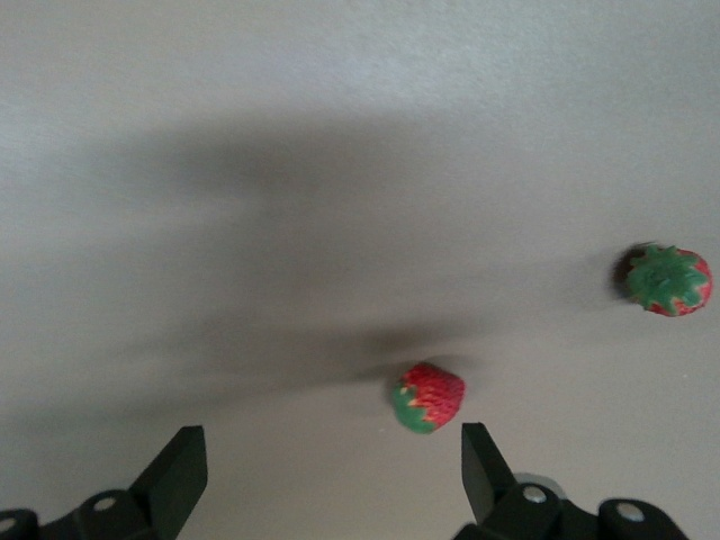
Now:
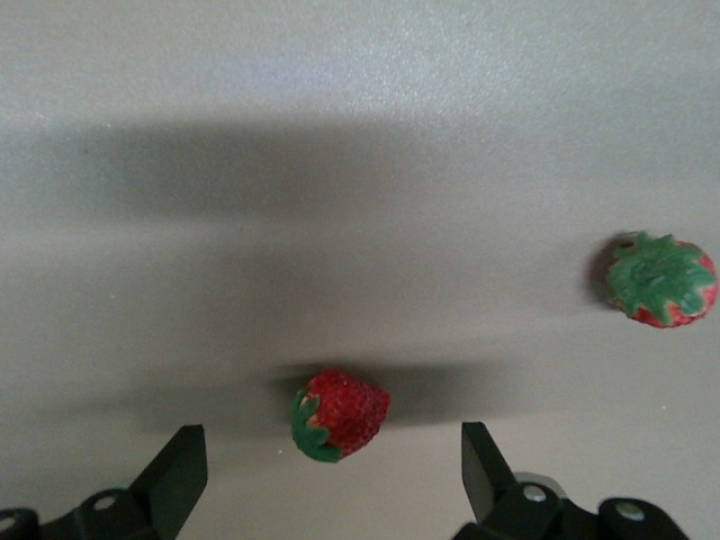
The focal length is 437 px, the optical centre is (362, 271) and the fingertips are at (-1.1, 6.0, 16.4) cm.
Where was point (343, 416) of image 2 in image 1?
[435, 399]
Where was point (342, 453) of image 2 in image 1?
[435, 427]
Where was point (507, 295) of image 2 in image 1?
[550, 298]
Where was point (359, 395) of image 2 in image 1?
[444, 383]
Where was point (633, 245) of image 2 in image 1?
[645, 256]
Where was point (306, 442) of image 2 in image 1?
[407, 420]
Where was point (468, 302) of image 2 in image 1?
[519, 307]
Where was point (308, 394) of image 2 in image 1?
[406, 384]
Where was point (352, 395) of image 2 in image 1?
[439, 384]
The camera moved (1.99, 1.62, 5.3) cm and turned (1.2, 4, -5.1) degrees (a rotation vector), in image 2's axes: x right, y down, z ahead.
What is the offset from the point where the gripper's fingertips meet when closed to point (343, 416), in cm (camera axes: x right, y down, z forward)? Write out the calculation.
Same point in image 1: (435, 399)
Lens distortion: small
Corrected for the turn = (435, 399) rotated by (-1.2, -4, 5.1) degrees = (392, 413)
Disparity in x = 392 - 343 = 49 px
Pixels from centre = 392 - 362 = 30 px
Depth = (focal length * move right - pixels from centre * move ahead) / disparity = (437 * 1.99 - 30 * 5.3) / 49 = (869.63 - 159) / 49 = 710.63 / 49 = 14.5 cm
Right of the camera = (x - centre x) * depth / focal length = (343 - 362) * 14.5 / 437 = -0.6 cm
Down from the camera = (y - centre y) * depth / focal length = (416 - 271) * 14.5 / 437 = 4.8 cm
From the fingertips = (right, down, depth) - fingertips = (-0.6, 4.8, 14.5) - (-1.1, 6.0, 16.4) = (0.5, -1.2, -1.9) cm
Would closing now pinch that exact spot? maybe
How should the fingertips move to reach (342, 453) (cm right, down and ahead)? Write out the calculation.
Same point in image 1: (435, 427)
Lens distortion: small
Corrected for the turn = (435, 427) rotated by (-1.2, -4, 5.1) degrees = (390, 441)
Disparity in x = 390 - 342 = 48 px
Pixels from centre = 390 - 362 = 28 px
Depth = (focal length * move right - pixels from centre * move ahead) / disparity = (437 * 1.99 - 28 * 5.3) / 48 = (869.63 - 148.4) / 48 = 721.23 / 48 = 15.0 cm
Right of the camera = (x - centre x) * depth / focal length = (342 - 362) * 15.0 / 437 = -0.7 cm
Down from the camera = (y - centre y) * depth / focal length = (453 - 271) * 15.0 / 437 = 6.2 cm
From the fingertips = (right, down, depth) - fingertips = (-0.7, 6.2, 15.0) - (-1.1, 6.0, 16.4) = (0.4, 0.2, -1.4) cm
Would closing now pinch that exact spot? yes
